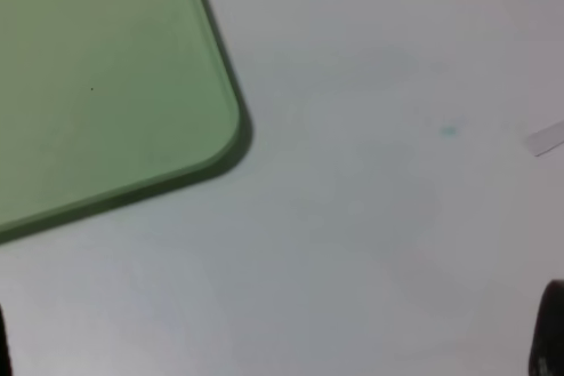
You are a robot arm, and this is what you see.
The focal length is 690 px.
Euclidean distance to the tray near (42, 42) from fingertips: 29 centimeters
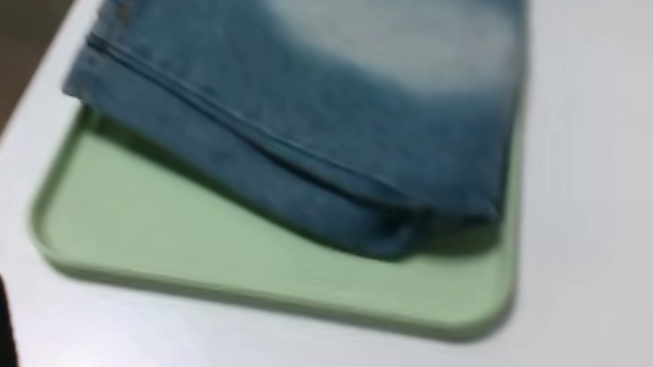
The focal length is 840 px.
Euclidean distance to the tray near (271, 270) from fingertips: 31 centimeters
